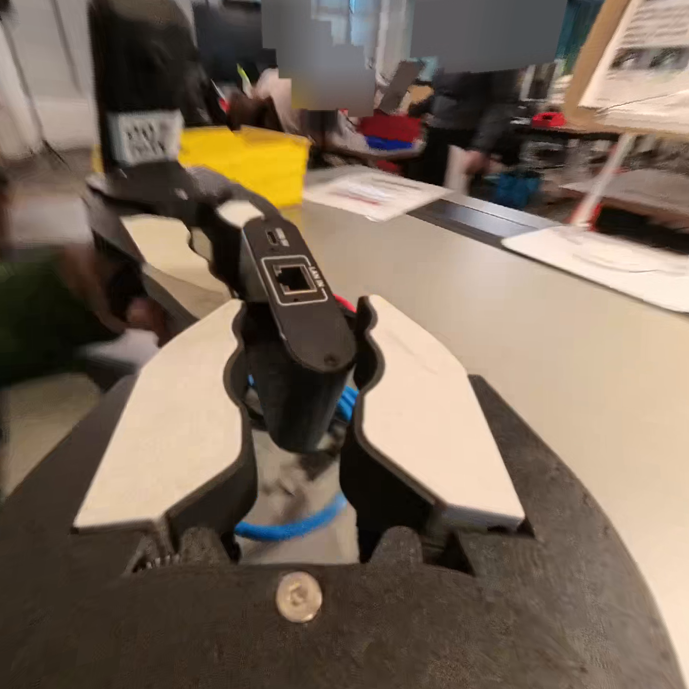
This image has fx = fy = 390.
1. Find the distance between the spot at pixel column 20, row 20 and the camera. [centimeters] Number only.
435.6
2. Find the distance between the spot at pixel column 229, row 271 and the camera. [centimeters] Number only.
21.0
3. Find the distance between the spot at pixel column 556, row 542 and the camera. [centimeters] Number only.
6.5
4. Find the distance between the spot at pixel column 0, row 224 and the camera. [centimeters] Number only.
61.3
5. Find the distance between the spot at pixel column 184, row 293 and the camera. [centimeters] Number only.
15.1
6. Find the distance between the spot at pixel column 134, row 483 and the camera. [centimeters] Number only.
6.6
